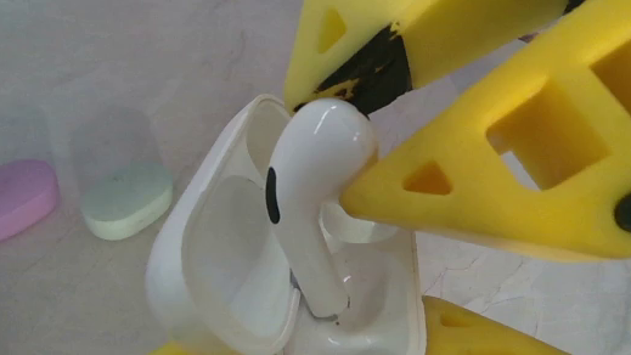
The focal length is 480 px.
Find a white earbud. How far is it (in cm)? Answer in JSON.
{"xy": [315, 158], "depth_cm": 6.3}
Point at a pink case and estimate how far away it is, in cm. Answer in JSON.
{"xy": [11, 201], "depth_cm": 28.8}
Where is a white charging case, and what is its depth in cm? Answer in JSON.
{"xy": [230, 268], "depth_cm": 6.4}
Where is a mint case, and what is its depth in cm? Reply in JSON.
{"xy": [127, 201], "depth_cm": 30.3}
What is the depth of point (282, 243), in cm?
6.7
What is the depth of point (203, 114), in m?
0.413
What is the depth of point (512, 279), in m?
0.343
